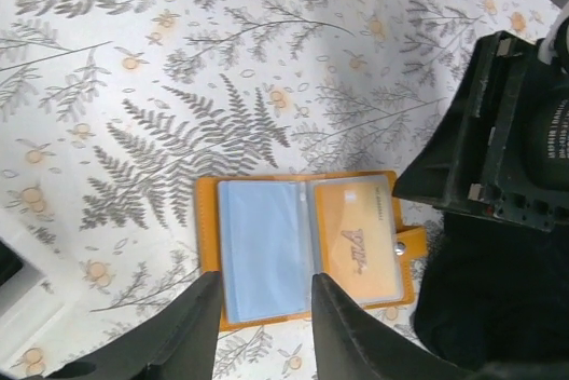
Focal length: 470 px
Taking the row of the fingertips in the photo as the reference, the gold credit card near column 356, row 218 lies above it.
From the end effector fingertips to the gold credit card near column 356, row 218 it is 20.2 cm.
